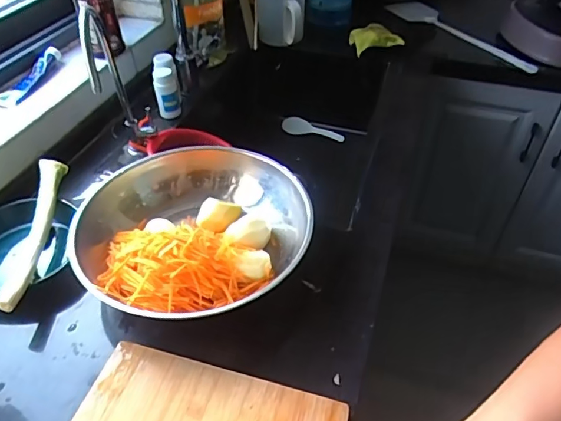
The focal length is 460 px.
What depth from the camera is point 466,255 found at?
146.2 cm

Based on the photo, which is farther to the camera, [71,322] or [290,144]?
[290,144]

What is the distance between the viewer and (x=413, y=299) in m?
1.543

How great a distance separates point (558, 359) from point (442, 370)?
57.28 inches

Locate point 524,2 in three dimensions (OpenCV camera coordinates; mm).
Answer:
(632, -538, 1196)

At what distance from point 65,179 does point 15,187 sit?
78 millimetres

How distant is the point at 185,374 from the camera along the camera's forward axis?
514mm

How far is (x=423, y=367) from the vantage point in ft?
5.413

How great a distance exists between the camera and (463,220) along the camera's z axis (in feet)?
4.589

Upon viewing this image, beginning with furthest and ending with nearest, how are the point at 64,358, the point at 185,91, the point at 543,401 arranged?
the point at 185,91 → the point at 64,358 → the point at 543,401

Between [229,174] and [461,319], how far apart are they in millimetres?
1149

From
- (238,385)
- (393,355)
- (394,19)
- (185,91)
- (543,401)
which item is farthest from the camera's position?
(393,355)

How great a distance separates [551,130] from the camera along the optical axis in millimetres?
1160

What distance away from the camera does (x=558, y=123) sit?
114.3 cm

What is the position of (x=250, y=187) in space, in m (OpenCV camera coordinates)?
(-0.046, -0.034, 0.700)

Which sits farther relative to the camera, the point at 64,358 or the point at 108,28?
the point at 108,28

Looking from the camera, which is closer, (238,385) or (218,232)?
(238,385)

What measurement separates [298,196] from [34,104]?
493mm

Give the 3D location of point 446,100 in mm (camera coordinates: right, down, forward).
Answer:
(445, -294, 1235)

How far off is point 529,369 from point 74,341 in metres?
0.493

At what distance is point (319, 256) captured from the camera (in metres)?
0.650

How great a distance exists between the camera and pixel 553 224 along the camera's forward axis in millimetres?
1323

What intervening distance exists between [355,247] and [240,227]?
174 mm
